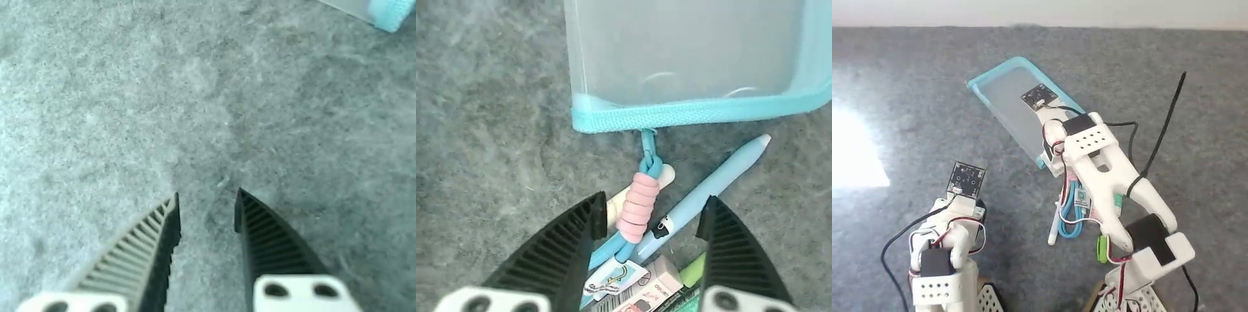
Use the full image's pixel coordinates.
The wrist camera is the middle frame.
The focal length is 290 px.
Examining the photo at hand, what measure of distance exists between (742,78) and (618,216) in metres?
0.10

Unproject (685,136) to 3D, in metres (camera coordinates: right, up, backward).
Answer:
(0.035, 0.009, -0.163)

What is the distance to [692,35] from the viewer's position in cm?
14.9

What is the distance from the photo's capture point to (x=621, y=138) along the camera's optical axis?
162 millimetres

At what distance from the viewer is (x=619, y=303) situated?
0.573 ft

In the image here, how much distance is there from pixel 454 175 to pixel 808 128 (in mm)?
198

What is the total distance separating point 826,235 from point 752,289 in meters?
0.14

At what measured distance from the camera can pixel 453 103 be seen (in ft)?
0.51

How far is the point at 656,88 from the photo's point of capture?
0.509 feet

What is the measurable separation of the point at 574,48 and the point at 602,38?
0.01 meters

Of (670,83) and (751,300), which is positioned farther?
(670,83)

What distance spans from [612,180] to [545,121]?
0.05 metres

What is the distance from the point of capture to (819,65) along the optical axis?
148 mm

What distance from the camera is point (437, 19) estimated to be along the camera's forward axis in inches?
5.67

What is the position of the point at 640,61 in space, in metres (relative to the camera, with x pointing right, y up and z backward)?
(0.010, 0.047, -0.151)

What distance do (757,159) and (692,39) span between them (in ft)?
0.25

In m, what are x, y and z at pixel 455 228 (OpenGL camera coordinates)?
(-0.098, -0.044, -0.174)

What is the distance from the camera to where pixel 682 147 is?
16.4 centimetres

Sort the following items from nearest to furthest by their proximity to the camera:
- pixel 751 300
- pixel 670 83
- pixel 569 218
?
pixel 751 300, pixel 569 218, pixel 670 83

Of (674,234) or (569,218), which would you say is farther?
(674,234)

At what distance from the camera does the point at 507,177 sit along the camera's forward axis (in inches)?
6.55

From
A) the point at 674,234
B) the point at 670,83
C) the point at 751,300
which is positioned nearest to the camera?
the point at 751,300

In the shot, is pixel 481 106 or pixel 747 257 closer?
pixel 747 257
